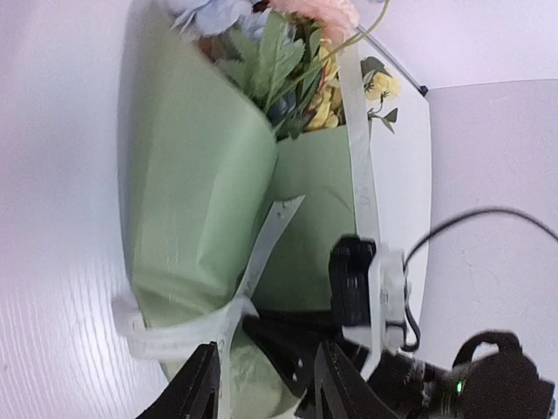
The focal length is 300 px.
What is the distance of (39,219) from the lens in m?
0.137

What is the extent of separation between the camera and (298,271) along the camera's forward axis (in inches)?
9.82

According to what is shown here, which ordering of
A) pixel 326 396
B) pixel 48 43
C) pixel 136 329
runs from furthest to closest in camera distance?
1. pixel 136 329
2. pixel 48 43
3. pixel 326 396

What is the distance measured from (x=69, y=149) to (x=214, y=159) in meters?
0.091

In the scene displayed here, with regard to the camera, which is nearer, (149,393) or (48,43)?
(48,43)

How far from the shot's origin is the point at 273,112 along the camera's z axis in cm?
20.1

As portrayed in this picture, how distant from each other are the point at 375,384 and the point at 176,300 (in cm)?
14.9

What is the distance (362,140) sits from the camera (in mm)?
284

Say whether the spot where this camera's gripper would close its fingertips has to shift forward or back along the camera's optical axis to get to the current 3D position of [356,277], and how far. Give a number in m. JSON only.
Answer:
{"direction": "forward", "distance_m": 0.061}

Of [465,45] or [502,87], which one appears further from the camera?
[502,87]

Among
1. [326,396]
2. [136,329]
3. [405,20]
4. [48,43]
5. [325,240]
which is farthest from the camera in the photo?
[405,20]

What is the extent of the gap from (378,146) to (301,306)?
0.938 feet

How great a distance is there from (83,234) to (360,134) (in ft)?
0.836

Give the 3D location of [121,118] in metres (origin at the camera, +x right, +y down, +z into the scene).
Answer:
(-0.098, -0.056, 0.172)

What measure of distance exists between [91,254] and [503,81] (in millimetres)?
843

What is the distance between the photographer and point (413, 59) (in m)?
0.534

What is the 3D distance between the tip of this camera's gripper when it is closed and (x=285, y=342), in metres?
0.122

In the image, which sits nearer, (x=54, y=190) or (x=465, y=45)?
(x=54, y=190)

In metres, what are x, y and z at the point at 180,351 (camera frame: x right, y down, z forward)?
(-0.064, 0.103, 0.185)

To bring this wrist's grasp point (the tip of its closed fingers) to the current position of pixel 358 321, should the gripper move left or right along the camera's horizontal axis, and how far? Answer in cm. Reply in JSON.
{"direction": "right", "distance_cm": 5.2}

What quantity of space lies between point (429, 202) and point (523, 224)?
24.4 centimetres

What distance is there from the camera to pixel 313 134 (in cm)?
23.3

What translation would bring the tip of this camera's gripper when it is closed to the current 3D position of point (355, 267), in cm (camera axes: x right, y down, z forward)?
(4.5, -1.7, 6.2)

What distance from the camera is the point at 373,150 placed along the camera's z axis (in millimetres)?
415

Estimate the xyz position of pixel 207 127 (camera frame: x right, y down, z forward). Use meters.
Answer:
(-0.037, -0.044, 0.164)

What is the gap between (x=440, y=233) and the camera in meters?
0.653

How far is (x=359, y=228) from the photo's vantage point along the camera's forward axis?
0.294 m
